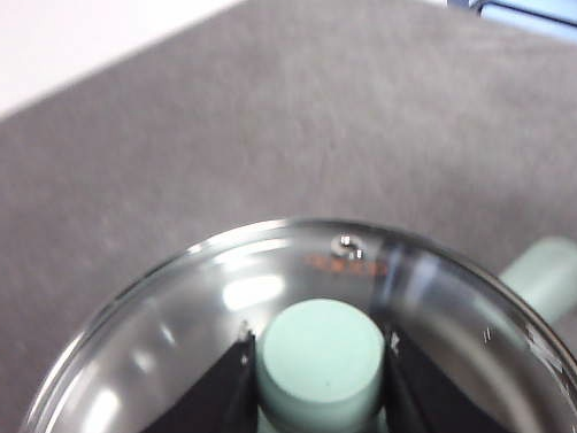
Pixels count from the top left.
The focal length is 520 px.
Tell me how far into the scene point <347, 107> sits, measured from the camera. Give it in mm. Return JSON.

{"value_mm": 558}

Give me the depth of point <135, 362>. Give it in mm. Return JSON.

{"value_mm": 168}

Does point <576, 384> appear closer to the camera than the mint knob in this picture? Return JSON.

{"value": false}

